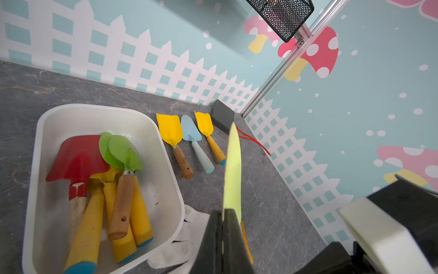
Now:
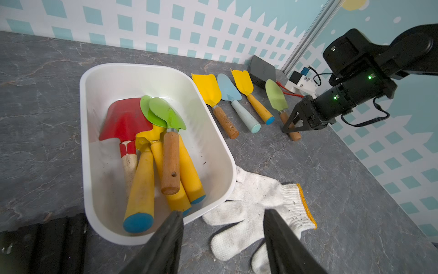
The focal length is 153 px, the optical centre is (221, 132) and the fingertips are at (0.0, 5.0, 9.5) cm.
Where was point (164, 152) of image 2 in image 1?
[116, 195]
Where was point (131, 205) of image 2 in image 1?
[75, 254]
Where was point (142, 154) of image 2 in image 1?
[93, 196]
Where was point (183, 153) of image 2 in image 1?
[136, 195]
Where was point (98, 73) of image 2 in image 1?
[59, 113]
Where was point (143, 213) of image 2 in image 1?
[87, 261]
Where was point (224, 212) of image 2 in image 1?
[169, 253]
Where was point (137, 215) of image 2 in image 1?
[80, 265]
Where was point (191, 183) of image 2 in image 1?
[140, 226]
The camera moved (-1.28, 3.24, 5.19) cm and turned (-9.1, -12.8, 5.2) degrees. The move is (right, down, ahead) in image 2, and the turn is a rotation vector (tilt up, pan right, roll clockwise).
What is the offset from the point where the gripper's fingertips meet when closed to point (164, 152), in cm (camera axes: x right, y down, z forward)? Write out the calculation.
In image 1: (116, 195)
Lens distortion: small, but non-square pixels can throw off triangulation
Depth by eye ≈ 20.8 cm
Right of the camera ≈ -7.8 cm
Down from the camera ≈ 2.5 cm
From the fingertips = (right, down, depth) − fingertips = (-7.8, 2.5, 20.8) − (0.0, 5.0, 9.5) = (-7.8, -2.5, 11.3) cm
Between the fingers? no
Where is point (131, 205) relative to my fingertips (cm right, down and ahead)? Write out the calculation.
In image 1: (75, 254)
Lens distortion: small, but non-square pixels can throw off triangulation
Depth by eye ≈ 14.5 cm
Right of the camera ≈ -8.5 cm
Down from the camera ≈ 6.5 cm
From the fingertips = (right, down, depth) − fingertips = (-8.5, 6.5, 14.5) − (0.0, 5.0, 9.5) = (-8.5, 1.5, 5.0) cm
Between the fingers? no
